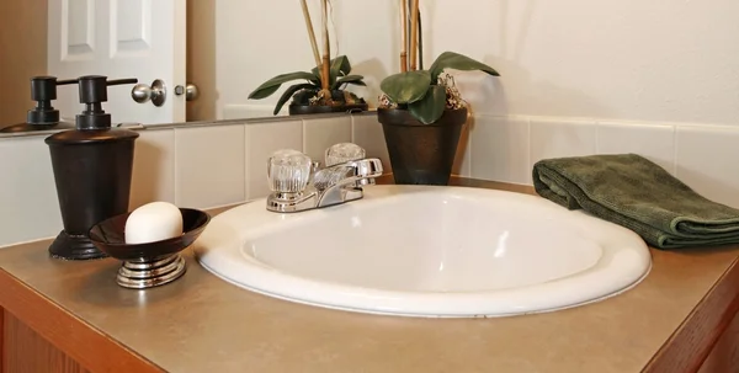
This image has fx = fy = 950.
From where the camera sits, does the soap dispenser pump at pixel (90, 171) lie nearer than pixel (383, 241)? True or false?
True

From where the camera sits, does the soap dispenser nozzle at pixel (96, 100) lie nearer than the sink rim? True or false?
False

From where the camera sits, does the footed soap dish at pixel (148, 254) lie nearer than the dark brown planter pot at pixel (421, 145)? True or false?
True

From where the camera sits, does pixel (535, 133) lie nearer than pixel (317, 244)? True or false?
False

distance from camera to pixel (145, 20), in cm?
Around 120.8 cm

